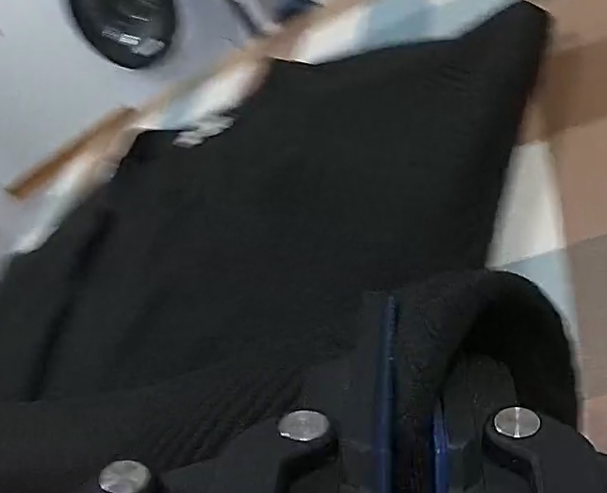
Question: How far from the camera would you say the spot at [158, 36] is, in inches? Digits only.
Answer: 92.2

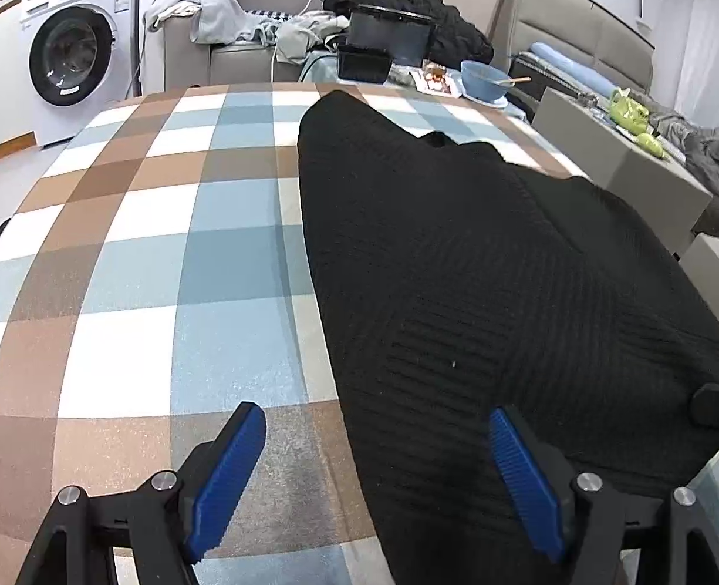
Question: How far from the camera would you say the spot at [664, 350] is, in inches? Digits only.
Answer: 6.7

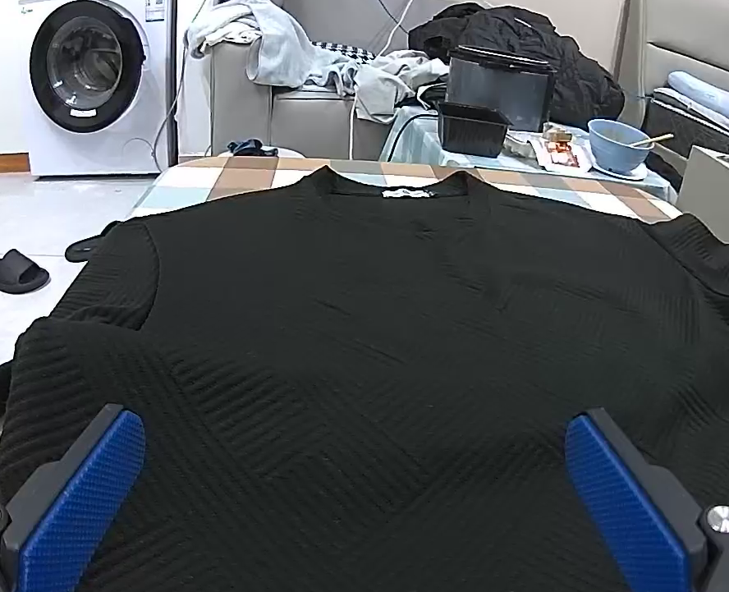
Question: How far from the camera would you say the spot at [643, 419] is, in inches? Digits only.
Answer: 13.1

